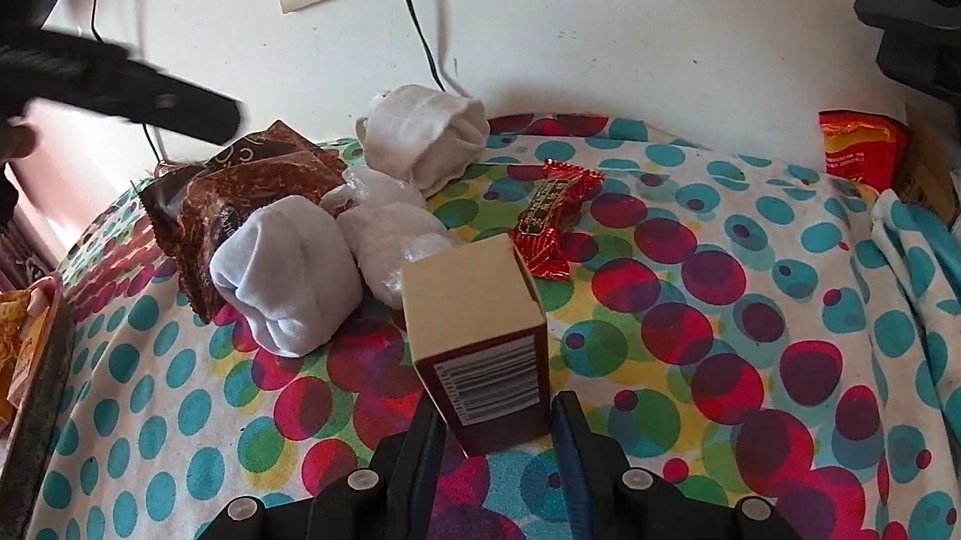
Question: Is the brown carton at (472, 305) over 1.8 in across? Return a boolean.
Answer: False

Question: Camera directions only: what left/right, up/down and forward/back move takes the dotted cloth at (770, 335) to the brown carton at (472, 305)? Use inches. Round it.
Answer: left: 4, then up: 1, then back: 2

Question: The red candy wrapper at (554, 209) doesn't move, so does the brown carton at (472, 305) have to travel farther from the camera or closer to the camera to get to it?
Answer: farther

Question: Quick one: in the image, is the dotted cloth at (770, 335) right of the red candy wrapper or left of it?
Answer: right

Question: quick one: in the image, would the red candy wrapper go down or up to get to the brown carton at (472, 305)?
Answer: down

